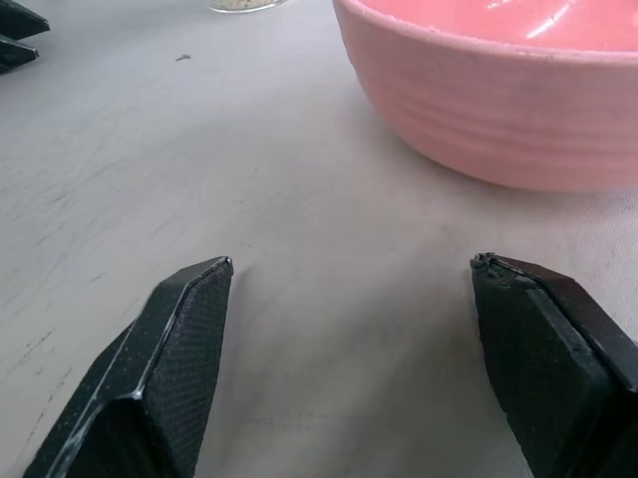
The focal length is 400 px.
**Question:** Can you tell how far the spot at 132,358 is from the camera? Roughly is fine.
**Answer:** around 0.06 m

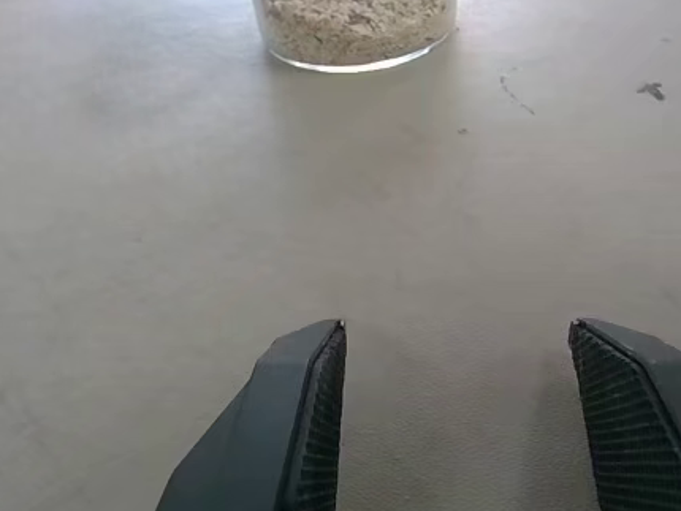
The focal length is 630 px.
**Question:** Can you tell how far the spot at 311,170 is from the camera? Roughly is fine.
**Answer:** around 0.16 m

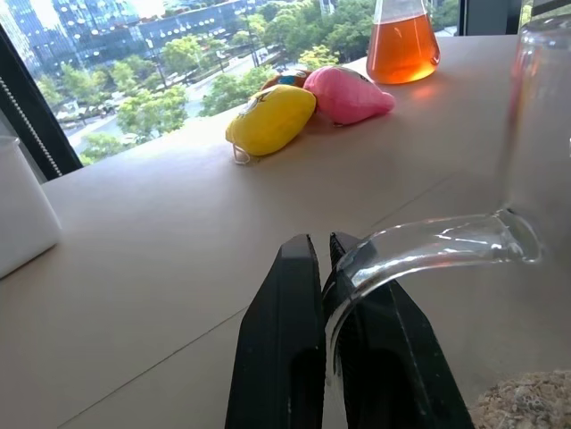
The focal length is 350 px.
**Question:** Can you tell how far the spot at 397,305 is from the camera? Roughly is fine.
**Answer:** around 0.07 m

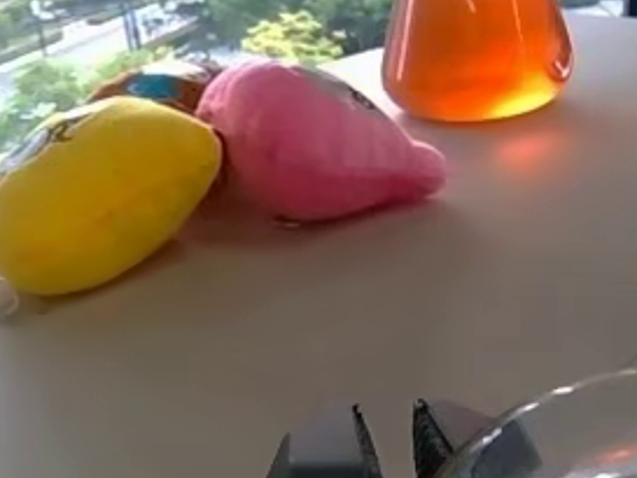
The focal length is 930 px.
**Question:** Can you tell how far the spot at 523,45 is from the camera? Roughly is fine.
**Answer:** around 0.48 m

